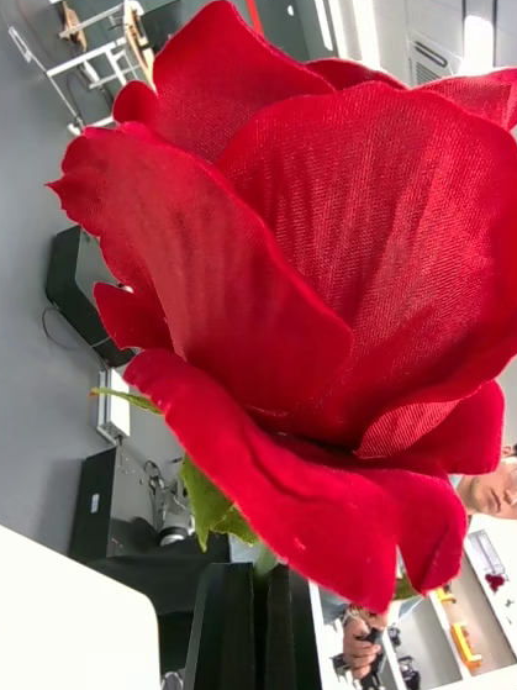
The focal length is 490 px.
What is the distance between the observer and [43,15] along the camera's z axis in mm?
4150

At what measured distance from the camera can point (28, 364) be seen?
2.149 meters

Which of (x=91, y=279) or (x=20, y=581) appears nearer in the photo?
(x=20, y=581)

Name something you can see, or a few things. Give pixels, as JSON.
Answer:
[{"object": "red flower", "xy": [338, 277]}]

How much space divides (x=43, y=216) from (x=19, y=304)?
81.6 centimetres

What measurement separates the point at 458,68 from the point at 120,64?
2981 mm

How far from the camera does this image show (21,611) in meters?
0.612

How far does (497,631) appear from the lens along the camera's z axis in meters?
4.719

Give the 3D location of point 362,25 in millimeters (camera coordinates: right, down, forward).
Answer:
(946, -2926, 4325)

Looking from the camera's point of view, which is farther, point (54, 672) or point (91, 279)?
point (91, 279)

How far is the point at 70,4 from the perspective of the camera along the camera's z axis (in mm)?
4662

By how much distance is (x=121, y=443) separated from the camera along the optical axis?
2.648 metres

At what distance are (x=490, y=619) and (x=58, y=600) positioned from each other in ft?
17.744

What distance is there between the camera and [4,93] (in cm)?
292.0

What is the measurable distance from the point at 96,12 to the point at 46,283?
374.9 centimetres

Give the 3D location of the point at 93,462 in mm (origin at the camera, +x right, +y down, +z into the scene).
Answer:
(-768, 545, 2256)

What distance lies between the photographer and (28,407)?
6.706 feet
